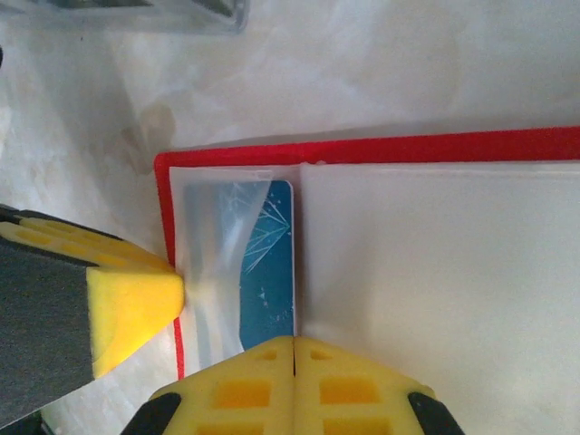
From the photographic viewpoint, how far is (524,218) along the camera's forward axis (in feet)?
0.217

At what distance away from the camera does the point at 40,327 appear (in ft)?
0.327

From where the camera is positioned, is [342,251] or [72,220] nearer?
[342,251]

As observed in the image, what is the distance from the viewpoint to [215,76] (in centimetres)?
11.2

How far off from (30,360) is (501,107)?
0.133m

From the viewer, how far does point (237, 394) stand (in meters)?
0.072

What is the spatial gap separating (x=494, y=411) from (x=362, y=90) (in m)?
0.077

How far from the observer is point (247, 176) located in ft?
0.350

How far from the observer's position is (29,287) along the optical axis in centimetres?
9.7

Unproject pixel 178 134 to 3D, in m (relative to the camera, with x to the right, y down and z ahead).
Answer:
(-0.041, -0.032, 0.130)

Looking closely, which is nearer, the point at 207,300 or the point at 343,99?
the point at 343,99

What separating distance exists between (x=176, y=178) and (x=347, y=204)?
7.0 centimetres

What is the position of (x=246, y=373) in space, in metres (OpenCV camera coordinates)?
(-0.009, 0.030, 0.071)

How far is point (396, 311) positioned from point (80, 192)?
183 millimetres

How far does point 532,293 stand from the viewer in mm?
68

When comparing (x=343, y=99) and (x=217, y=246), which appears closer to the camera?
(x=343, y=99)

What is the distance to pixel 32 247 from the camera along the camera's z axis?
10.1cm
